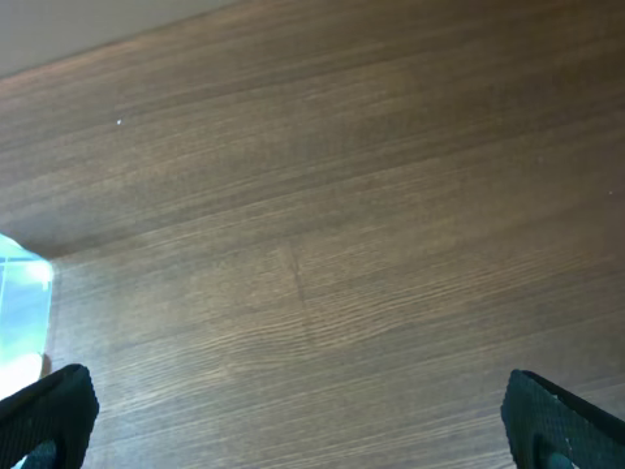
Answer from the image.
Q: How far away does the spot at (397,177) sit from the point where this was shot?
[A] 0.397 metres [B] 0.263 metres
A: A
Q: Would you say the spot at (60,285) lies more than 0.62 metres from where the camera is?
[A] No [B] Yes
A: A
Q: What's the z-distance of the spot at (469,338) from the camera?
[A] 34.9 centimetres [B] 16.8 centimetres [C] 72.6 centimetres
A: A
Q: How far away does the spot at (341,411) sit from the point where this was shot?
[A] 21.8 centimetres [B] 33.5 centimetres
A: B
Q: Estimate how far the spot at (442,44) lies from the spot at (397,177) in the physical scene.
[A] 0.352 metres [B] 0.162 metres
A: B
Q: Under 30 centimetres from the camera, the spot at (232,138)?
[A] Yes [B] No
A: B
